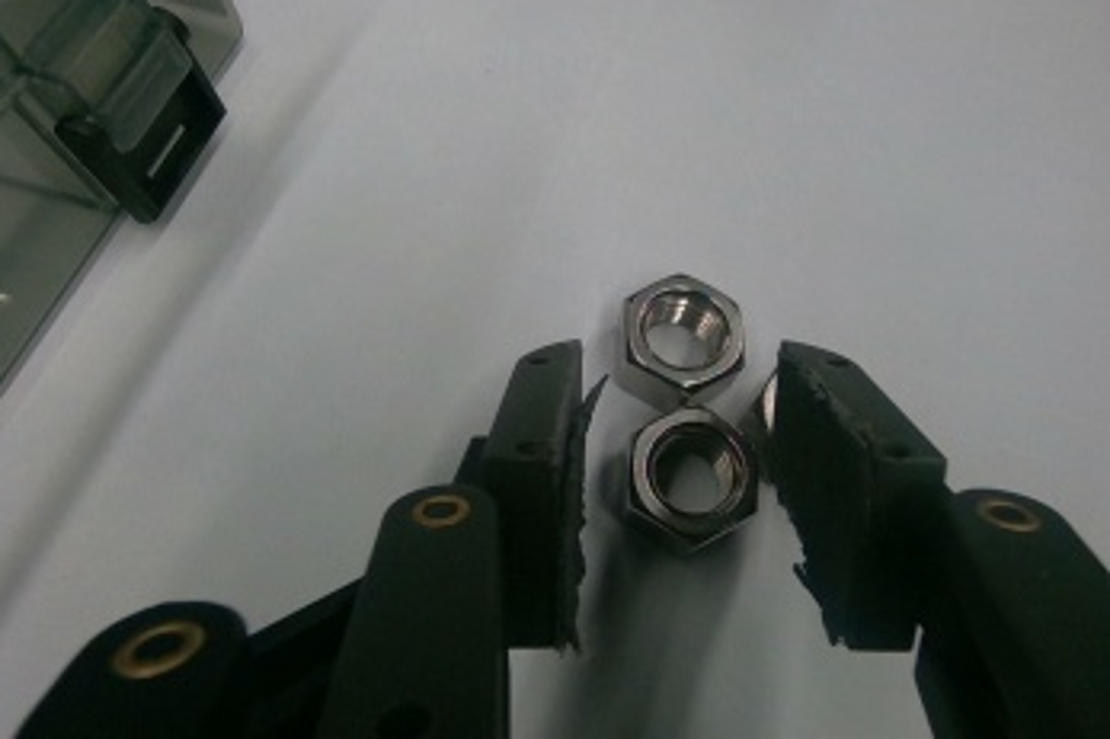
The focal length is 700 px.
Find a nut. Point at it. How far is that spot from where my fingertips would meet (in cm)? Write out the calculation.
Where the fingertips would meet: at (679, 401), depth ≈ 11.4 cm
Nut: at (673, 379), depth ≈ 9.9 cm
Forward = object depth - fingertip depth = 9.9 - 11.4 = -1.5 cm
Right of the fingertips ≈ -0.2 cm
Down from the fingertips ≈ -0.4 cm
Total distance = sqrt(forward^2 + right^2 + down^2) = sqrt((-1.5)^2 + (-0.2)^2 + (-0.4)^2) = 1.6 cm
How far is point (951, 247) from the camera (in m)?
0.149
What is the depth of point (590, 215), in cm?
14.1
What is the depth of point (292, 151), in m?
0.138
